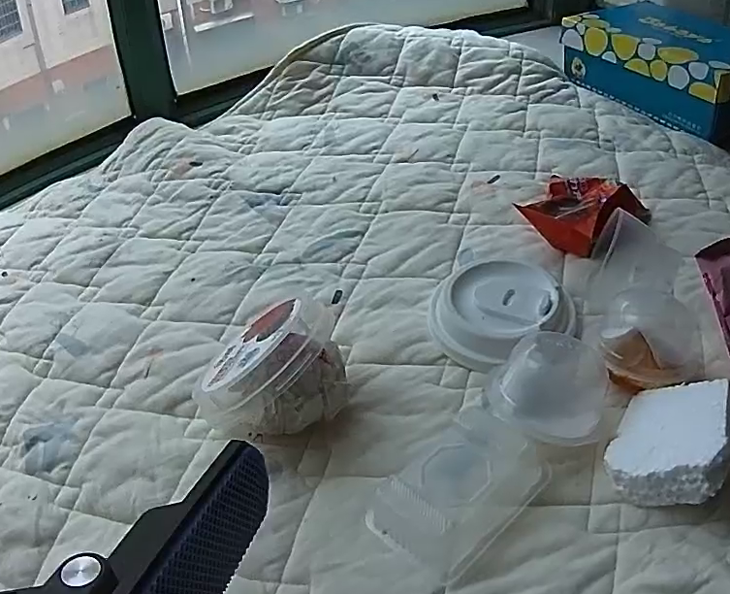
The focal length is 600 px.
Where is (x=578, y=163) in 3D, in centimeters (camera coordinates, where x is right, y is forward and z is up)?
(18.6, 49.5, 11.9)

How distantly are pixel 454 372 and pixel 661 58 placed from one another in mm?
398

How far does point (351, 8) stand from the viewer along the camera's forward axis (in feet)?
2.408

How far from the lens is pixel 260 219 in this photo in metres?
0.496

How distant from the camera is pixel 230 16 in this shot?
668mm

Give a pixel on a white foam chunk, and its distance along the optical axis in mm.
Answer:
(669, 444), 250 mm

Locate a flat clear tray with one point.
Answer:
[458, 487]

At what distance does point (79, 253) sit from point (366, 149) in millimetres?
288

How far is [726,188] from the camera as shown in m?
0.444

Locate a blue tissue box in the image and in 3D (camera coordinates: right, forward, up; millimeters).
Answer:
(675, 64), at (292, 491, 229)

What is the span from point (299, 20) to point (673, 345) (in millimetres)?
622

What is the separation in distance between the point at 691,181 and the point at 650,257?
5.11 inches

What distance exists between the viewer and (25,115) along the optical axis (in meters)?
0.610

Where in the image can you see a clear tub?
(276,364)

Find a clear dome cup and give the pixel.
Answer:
(554, 388)

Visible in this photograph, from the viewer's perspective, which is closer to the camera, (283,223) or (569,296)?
(569,296)

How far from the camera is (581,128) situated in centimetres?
54.6

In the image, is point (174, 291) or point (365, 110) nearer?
point (174, 291)

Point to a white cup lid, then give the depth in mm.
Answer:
(499,312), 355 mm

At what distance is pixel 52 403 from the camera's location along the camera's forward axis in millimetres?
370

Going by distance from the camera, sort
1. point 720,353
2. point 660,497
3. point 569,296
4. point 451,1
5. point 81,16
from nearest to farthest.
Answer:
point 660,497 → point 720,353 → point 569,296 → point 81,16 → point 451,1

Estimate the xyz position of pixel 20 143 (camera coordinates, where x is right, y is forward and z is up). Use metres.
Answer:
(-0.430, 0.624, 0.175)

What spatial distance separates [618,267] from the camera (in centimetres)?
38.9
